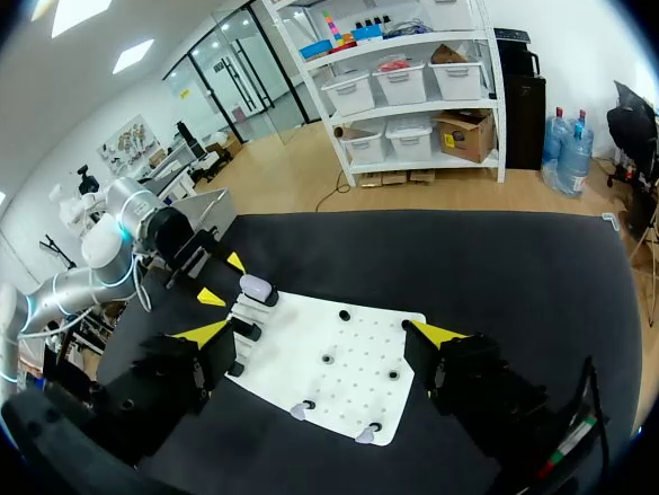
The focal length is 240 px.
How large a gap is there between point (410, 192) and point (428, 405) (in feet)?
5.056

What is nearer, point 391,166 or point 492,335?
point 492,335

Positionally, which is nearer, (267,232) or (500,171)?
(267,232)

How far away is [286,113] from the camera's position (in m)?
3.381

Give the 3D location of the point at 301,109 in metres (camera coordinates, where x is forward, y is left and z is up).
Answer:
(3.283, 0.440, 2.157)

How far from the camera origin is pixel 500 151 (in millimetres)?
1146

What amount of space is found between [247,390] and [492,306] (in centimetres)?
33.5

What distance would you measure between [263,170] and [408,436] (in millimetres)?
2956

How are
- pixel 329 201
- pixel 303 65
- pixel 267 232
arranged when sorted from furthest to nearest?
pixel 329 201
pixel 303 65
pixel 267 232

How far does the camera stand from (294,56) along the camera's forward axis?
44.12 inches

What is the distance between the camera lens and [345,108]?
1.318 metres

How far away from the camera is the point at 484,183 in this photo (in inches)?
52.96

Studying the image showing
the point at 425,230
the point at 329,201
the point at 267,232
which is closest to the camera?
the point at 425,230

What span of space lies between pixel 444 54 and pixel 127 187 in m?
1.643

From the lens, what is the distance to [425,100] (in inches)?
43.77

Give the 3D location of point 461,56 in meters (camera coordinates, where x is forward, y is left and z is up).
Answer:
(0.925, -0.808, 1.152)

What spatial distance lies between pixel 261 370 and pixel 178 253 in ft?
0.715

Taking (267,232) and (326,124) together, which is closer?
(267,232)

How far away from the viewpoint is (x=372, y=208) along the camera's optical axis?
1599 millimetres

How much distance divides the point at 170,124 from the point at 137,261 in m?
4.834

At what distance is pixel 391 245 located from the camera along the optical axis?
1.163ft

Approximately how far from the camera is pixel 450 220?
34.0 centimetres

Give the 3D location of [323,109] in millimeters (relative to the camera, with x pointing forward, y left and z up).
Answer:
(1379, 36, 901)
